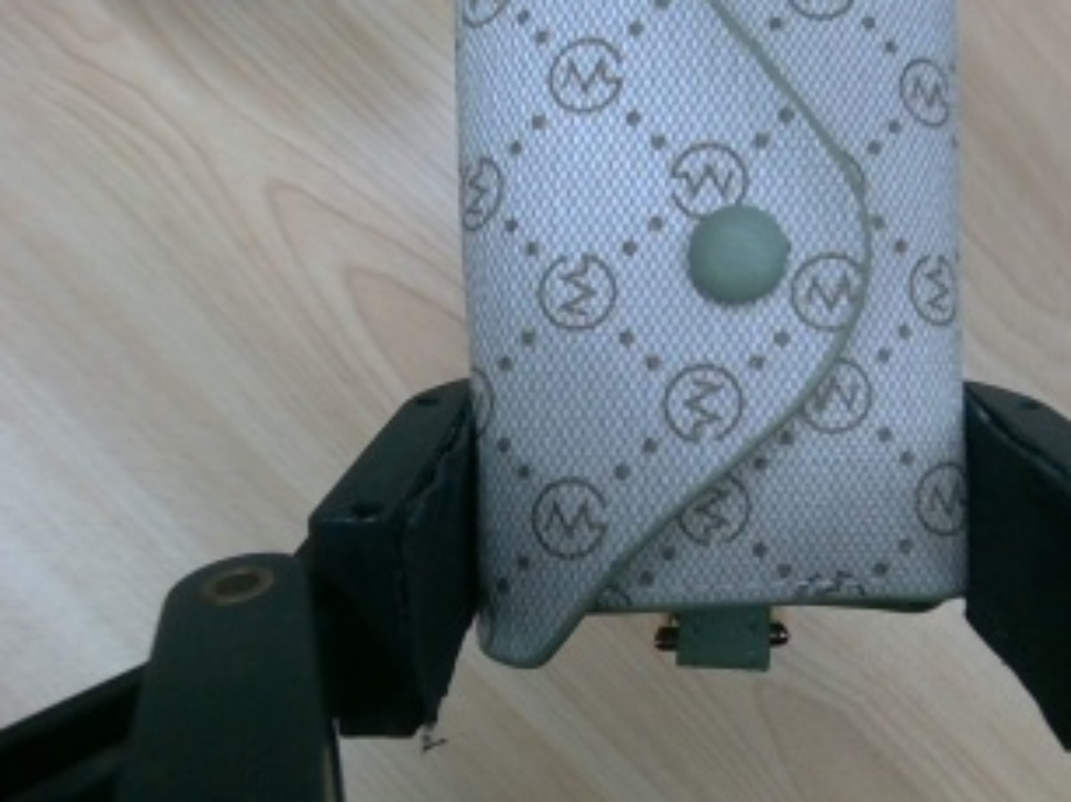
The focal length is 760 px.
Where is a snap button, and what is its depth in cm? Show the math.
Location: (740, 253)
Endpoints: (687, 253), (789, 253)
Size in the image = 789 - 687 = 102 px
Actual size ~ 1.1 cm
Depth = focal length * actual size / size in the image = 760 * 1.1 / 102 = 8.2 cm
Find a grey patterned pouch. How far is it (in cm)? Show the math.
Location: (712, 292)
Endpoints: (470, 314), (952, 301)
Size in the image = sqrt((952 - 470)**2 + (314 - 301)**2) = 482 px
Actual size ~ 5.4 cm
Depth = focal length * actual size / size in the image = 760 * 5.4 / 482 = 8.5 cm
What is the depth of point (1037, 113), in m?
0.214
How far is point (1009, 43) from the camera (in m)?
0.214
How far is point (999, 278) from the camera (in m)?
0.210
